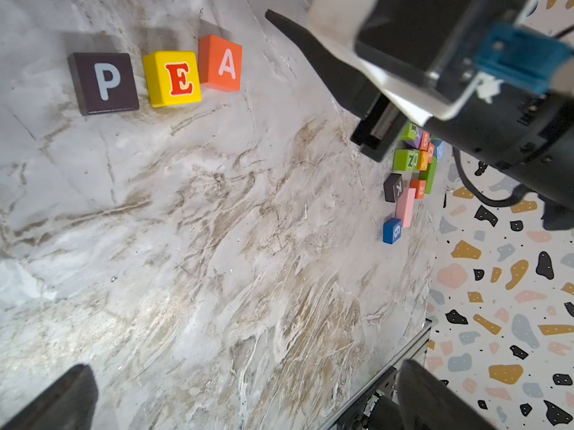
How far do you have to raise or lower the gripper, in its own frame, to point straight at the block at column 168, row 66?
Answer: up by 7.5 centimeters
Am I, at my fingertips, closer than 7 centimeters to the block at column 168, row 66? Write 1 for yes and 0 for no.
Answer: 0
